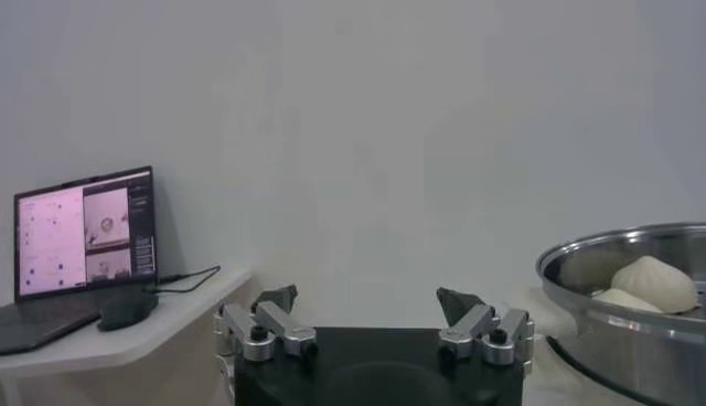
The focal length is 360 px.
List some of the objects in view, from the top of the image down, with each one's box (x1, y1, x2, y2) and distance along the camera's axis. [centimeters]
black laptop: [0, 167, 157, 354]; 77.5 cm
silver metal steamer pot: [536, 223, 706, 406]; 26.2 cm
white steamed bun: [611, 256, 697, 313]; 39.6 cm
white steamed bun: [593, 288, 662, 313]; 34.4 cm
black computer mouse: [97, 292, 159, 331]; 52.7 cm

